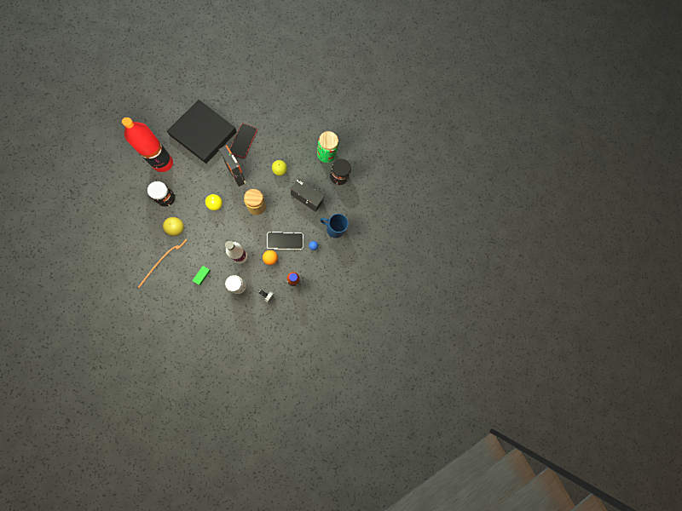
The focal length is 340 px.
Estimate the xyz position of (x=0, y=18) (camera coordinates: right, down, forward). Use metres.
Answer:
(-1.459, -1.017, 1.473)

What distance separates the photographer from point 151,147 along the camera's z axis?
1.27 m

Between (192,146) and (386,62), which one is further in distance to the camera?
(386,62)

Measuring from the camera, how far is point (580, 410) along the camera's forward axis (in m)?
1.49

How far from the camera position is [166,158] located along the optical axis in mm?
1391

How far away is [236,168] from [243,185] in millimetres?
168

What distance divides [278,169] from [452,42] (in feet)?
3.74

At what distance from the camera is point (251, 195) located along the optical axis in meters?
1.35

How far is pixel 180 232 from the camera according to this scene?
1.38 m

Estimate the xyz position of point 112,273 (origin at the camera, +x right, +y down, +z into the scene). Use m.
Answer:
(-0.899, 0.072, 1.351)

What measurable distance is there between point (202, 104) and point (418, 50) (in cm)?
107.3

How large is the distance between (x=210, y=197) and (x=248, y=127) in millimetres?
375

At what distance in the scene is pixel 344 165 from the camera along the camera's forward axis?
144.5 cm

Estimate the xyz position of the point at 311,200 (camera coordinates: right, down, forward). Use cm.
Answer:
(-12.2, -22.8, 142.7)

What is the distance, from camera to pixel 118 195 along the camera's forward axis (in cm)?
140.6

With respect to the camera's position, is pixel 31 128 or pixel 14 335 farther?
pixel 31 128

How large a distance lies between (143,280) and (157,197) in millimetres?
333

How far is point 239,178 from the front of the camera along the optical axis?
140.5 cm

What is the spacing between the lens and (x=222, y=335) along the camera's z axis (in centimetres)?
136.3

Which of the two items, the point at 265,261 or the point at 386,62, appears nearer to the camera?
the point at 265,261

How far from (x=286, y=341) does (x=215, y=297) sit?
1.103ft
